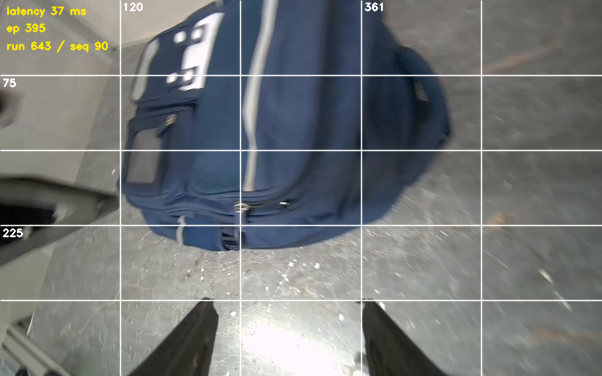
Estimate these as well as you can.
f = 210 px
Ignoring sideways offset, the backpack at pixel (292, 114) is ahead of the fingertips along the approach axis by 13 centimeters.
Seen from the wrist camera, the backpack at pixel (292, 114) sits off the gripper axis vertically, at 6 centimeters up.
